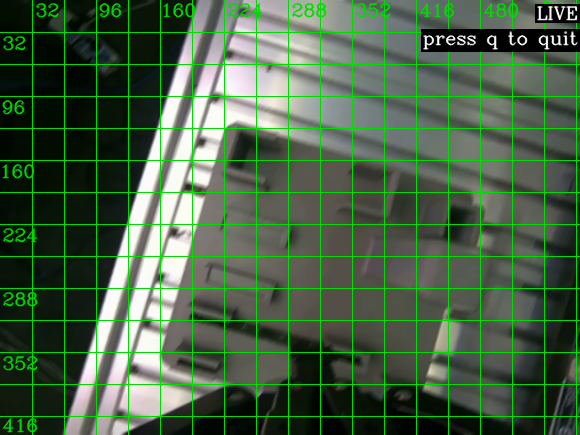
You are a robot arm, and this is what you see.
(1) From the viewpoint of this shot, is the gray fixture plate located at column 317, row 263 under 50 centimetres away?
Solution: yes
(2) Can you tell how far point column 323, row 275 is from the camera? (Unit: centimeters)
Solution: 29.6
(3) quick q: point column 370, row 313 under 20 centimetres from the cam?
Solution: no
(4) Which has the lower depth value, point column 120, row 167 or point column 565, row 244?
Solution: point column 565, row 244
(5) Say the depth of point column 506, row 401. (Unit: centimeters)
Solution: 30.6
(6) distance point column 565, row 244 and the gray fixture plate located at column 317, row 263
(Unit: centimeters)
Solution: 21.8
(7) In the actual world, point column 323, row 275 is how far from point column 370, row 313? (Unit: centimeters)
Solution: 5.0
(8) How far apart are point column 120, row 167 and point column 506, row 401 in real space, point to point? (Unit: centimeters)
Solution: 112.3
